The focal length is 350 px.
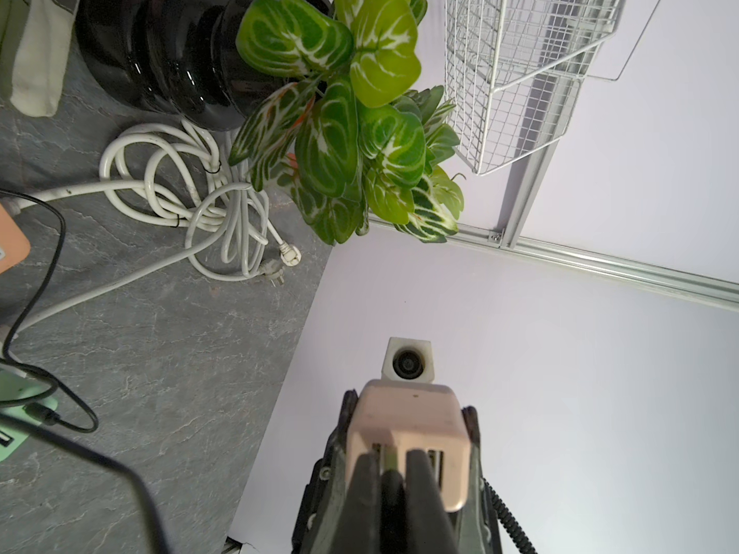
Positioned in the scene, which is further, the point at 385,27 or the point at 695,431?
the point at 695,431

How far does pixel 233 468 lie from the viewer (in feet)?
2.033

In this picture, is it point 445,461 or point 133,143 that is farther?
point 133,143

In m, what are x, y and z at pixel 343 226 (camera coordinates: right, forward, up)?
(-0.017, 0.248, 0.033)

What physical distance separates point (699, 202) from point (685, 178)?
0.063 metres

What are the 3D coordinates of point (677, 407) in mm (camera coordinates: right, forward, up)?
(589, 648, -233)

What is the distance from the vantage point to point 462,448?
0.100m

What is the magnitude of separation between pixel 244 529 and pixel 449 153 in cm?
78.3

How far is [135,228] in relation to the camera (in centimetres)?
34.7

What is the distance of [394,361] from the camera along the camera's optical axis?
0.219 m

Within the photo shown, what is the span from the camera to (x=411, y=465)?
0.082 m

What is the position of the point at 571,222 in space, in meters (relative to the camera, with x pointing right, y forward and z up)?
(0.396, 0.668, 0.099)

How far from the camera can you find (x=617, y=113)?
1.413ft

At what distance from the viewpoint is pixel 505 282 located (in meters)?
0.773

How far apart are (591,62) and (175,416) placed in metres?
0.626

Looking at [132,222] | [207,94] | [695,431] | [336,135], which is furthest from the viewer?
[695,431]

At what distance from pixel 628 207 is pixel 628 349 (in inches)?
11.34

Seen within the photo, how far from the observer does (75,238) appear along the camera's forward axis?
29.9 cm

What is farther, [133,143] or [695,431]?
[695,431]

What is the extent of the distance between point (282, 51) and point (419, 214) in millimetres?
106

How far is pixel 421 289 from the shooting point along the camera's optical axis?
0.802m

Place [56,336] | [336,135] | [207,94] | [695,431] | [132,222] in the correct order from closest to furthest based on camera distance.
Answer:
[336,135]
[207,94]
[56,336]
[132,222]
[695,431]

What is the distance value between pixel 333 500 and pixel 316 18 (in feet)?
0.554
